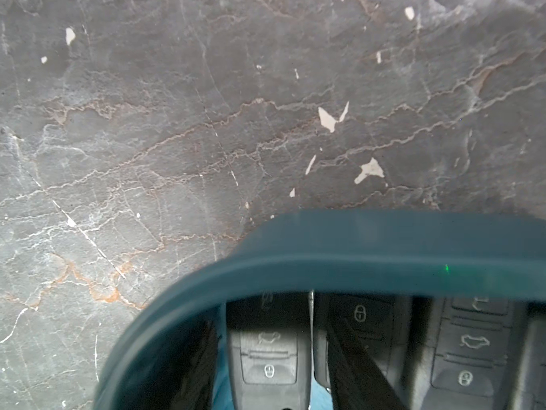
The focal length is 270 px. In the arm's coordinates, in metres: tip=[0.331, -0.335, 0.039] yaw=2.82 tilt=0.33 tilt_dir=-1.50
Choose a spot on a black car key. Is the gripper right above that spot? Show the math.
Black car key: pixel (257, 384)
Spot straight below the gripper: (271, 338)
Offset right in the image ≈ -0.003 m
Offset up in the image ≈ -0.012 m
Image right, in the arm's axes = (cos(yaw), sin(yaw)) = (cos(2.82), sin(2.82)) = (-0.949, 0.316)
Image up, in the arm's axes = (-sin(yaw), cos(yaw)) = (-0.316, -0.949)
Move = offset right × image right + offset up × image up = -0.003 × (-0.949, 0.316) + (-0.012) × (-0.316, -0.949) = (0.007, 0.010) m
Goal = tip + move = (0.331, -0.335) + (0.007, 0.010) = (0.338, -0.325) m
Length of the move = √(0.007² + 0.010²) = 0.012 m
Lined up (within 0.02 m)? 0.012 < 0.02, so yes
